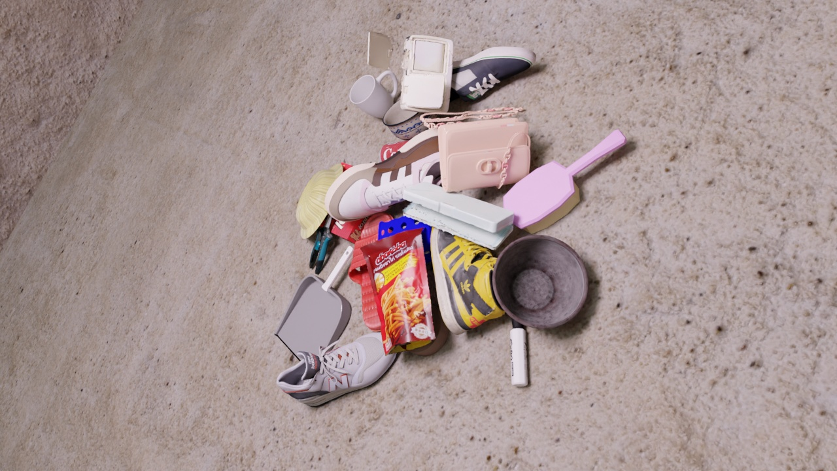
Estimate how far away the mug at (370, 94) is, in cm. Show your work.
Edges: (391, 70), (361, 110)
True size parallel to the image plane ≈ 11.0 cm
Size in pixels = √((391 − 361)² + (110 − 70)²) = 50 px
Focal length ≈ 600 px
Depth = focal length × true size / size in pixels = 600 × 11.0 / 50 = 132.0 cm
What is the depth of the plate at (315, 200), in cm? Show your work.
Edges: (333, 165), (306, 238)
True size parallel to the image plane ≈ 17.2 cm
Size in pixels = √((333 − 306)² + (238 − 165)²) = 78 px
Depth = focal length × true size / size in pixels = 600 × 17.2 / 78 = 132.3 cm
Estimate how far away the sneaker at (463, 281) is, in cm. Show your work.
Edges: (441, 230), (456, 334)
True size parallel to the image plane ≈ 18.1 cm
Size in pixels = √((456 − 441)² + (334 − 230)²) = 105 px
Depth = focal length × true size / size in pixels = 600 × 18.1 / 105 = 103.4 cm
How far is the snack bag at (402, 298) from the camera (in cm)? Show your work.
Edges: (391, 235), (416, 347)
True size parallel to the image plane ≈ 20.2 cm
Size in pixels = √((416 − 391)² + (347 − 235)²) = 115 px
Depth = focal length × true size / size in pixels = 600 × 20.2 / 115 = 105.4 cm
